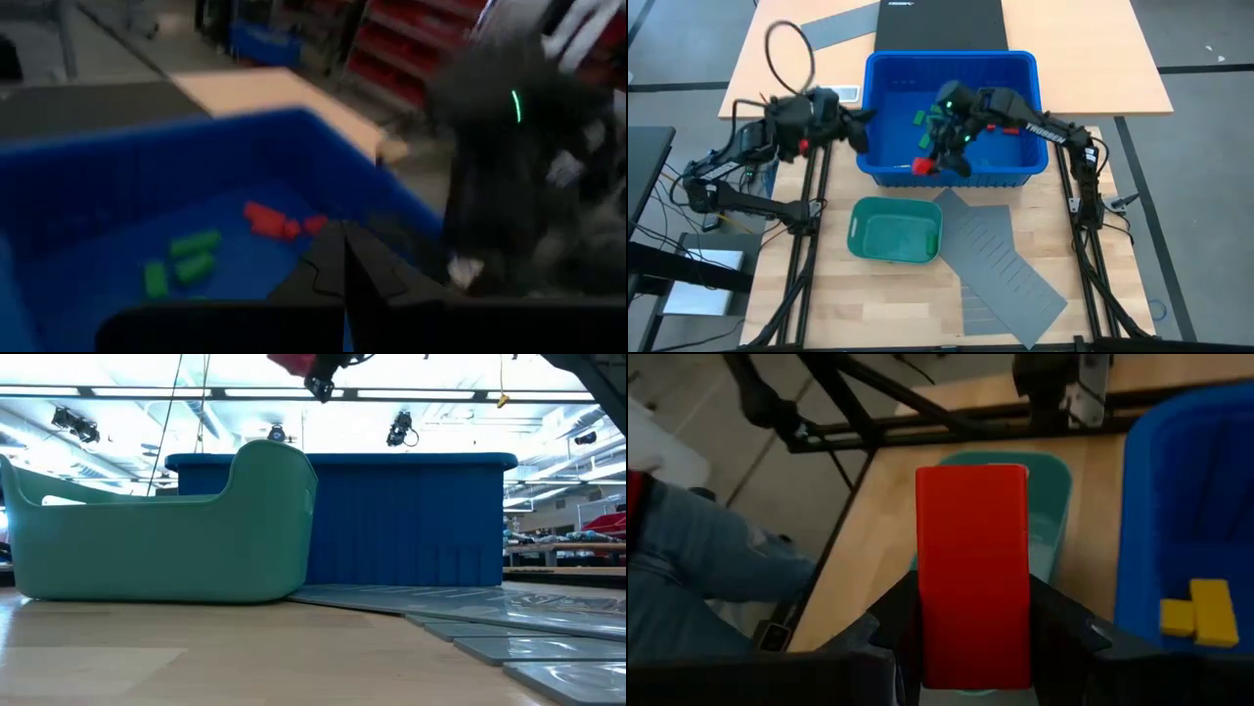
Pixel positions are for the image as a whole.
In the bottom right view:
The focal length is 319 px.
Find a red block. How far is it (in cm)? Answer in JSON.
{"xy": [973, 550], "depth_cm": 8.7}
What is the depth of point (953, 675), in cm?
8.8
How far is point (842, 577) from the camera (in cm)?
55.8
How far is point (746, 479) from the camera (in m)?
2.366
